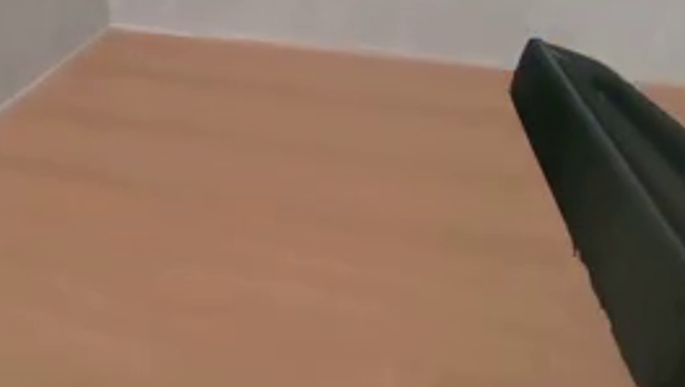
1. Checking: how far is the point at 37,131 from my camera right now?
approx. 83.6 centimeters
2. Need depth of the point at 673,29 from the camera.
approx. 92.0 centimeters
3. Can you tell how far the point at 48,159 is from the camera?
approx. 79.2 centimeters
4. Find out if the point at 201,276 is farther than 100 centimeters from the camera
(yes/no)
no
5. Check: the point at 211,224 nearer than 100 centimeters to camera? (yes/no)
yes
